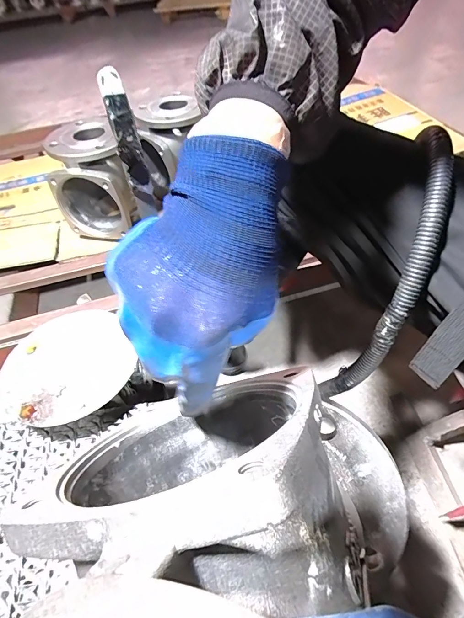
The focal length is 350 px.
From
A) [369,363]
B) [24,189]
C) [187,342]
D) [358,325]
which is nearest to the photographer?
[187,342]

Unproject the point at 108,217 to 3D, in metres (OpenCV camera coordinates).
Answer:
(-0.288, -0.213, 0.816)

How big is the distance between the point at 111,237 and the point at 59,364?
0.427m

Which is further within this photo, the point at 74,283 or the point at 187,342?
the point at 74,283

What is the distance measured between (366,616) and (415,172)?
0.341m

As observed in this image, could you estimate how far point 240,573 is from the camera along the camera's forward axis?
0.134 m

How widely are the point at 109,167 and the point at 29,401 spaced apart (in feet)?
1.617

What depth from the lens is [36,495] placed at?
37.6 cm

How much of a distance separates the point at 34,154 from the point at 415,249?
1340 millimetres

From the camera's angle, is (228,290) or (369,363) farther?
(369,363)

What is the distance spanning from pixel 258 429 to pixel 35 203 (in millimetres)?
916

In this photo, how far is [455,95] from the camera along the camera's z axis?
1.797 meters

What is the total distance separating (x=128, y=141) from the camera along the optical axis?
0.202m

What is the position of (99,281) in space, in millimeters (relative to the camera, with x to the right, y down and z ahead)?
(-339, -71, 895)

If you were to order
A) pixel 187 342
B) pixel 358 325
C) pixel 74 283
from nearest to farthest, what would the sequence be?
1. pixel 187 342
2. pixel 358 325
3. pixel 74 283

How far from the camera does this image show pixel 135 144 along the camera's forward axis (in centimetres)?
20.3

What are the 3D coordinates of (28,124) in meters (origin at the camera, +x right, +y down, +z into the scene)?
(-1.033, -0.936, 1.779)

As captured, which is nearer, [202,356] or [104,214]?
[202,356]

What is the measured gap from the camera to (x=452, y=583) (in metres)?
0.445

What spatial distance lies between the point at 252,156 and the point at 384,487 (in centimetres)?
24.0

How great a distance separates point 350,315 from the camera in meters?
0.770

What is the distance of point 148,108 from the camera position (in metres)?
0.785

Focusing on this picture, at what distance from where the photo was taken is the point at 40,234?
0.860 m
